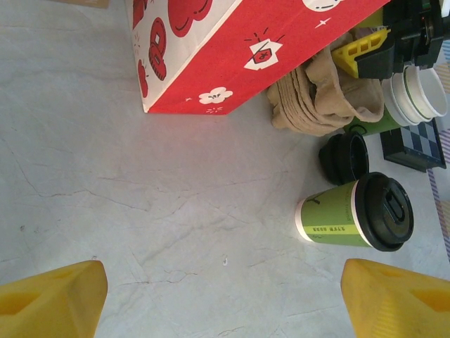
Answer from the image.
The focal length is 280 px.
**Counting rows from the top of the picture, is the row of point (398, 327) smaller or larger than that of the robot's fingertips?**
larger

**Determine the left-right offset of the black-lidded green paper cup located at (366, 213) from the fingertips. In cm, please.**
right by 15.2 centimeters

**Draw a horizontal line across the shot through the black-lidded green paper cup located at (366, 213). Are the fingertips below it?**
yes

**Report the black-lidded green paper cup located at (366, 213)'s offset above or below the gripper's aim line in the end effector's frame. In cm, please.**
down by 9.4 centimeters

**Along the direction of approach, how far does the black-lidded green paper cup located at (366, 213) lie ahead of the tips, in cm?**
around 17.0 centimeters

